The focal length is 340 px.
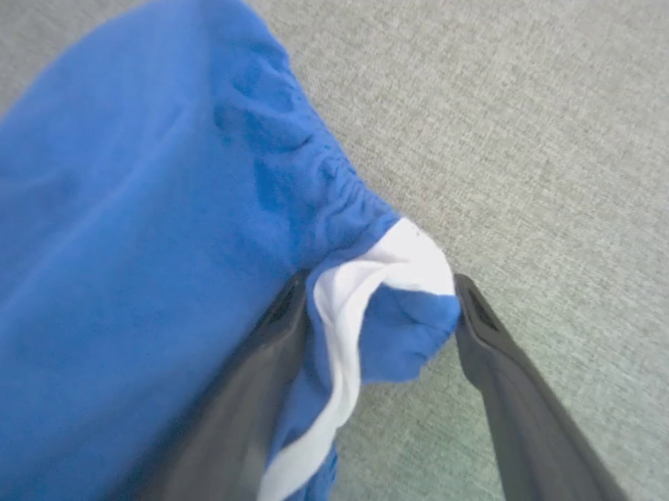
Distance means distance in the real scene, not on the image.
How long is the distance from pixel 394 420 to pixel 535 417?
4.8 cm

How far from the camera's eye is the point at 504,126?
0.106 meters

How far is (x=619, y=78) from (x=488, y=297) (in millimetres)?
90

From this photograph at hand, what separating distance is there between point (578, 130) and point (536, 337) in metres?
0.069

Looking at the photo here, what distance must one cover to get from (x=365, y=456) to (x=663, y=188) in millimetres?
129

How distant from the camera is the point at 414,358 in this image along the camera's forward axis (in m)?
0.092

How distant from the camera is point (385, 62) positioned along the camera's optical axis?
4.28 inches

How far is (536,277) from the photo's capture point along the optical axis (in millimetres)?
100

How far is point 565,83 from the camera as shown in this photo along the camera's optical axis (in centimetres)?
10.7

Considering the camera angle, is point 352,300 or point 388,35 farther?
point 388,35

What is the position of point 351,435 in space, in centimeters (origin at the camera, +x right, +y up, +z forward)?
(0.5, -5.3, 9.9)

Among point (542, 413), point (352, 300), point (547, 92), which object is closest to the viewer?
point (542, 413)

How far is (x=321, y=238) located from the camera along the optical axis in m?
0.096

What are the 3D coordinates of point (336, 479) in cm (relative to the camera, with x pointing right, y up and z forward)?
(0.1, -6.6, 9.8)

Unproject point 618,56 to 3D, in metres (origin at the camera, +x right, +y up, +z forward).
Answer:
(0.100, 0.068, 0.109)

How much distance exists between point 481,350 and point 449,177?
5.4 centimetres

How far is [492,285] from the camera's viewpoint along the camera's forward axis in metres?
0.101

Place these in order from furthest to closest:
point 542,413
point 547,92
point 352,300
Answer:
point 547,92, point 352,300, point 542,413

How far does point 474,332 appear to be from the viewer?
8.0cm

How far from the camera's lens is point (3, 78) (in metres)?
0.112

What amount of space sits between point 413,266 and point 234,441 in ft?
0.180

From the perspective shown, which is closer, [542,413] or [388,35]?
[542,413]
